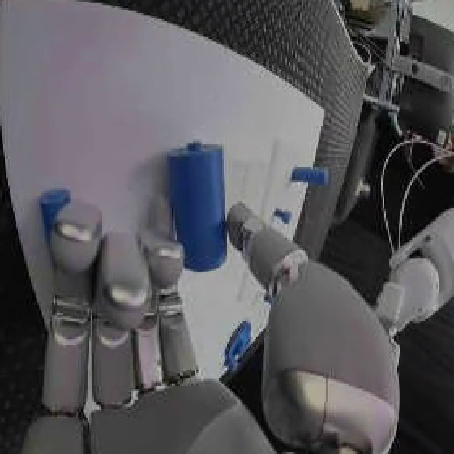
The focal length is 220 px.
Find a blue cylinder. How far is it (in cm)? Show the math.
Pixel: (200, 203)
Edges: (171, 208), (225, 206)
Apparent span = √((225 - 171)² + (208 - 206)²) = 54 px
True span ≈ 3.2 cm
Distance from the camera = focal length · true span / apparent span = 220 · 3.2 / 54 = 13.0 cm
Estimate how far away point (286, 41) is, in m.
0.167
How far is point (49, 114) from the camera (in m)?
0.076
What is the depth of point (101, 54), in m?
0.081
